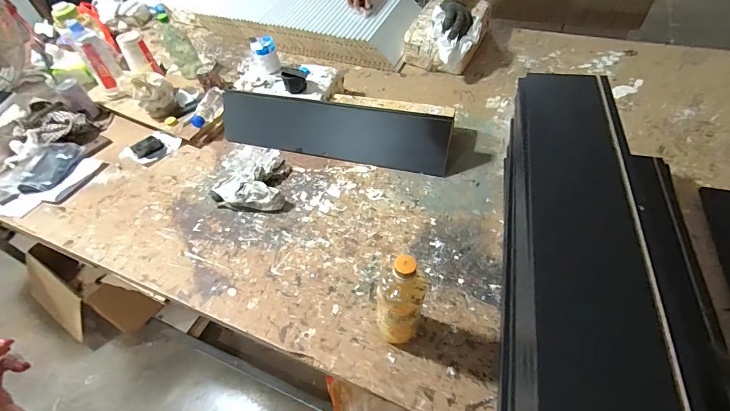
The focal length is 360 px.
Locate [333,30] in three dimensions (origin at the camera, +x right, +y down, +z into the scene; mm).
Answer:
(-112, -614, 1279)

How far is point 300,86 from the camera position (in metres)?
1.015

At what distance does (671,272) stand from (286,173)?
811 millimetres

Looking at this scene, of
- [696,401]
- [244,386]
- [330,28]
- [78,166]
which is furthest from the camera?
[244,386]

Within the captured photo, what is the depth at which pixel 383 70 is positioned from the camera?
1238 millimetres

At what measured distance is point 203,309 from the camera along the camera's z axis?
690 mm

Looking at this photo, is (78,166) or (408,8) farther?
(408,8)

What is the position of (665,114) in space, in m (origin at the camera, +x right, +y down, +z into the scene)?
(0.822, -0.248, 0.995)

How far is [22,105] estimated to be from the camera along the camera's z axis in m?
1.128

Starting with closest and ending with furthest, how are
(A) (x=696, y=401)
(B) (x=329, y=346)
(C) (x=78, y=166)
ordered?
(A) (x=696, y=401) < (B) (x=329, y=346) < (C) (x=78, y=166)

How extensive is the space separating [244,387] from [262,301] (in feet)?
3.222

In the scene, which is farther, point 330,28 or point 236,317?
point 330,28

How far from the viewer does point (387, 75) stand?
1.230 m

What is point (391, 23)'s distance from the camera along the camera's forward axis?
4.192ft

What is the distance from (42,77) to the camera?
1441 millimetres

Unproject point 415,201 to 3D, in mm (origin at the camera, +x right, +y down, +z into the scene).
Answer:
(119, -9, 863)

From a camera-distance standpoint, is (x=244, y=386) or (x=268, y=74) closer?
(x=268, y=74)

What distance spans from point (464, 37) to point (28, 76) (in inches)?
64.13

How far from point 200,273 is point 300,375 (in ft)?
2.932

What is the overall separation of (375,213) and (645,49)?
109.8 cm

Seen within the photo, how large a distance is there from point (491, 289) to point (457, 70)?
2.523 feet

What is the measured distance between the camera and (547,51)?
1234 mm

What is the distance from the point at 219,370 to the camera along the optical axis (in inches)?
59.04
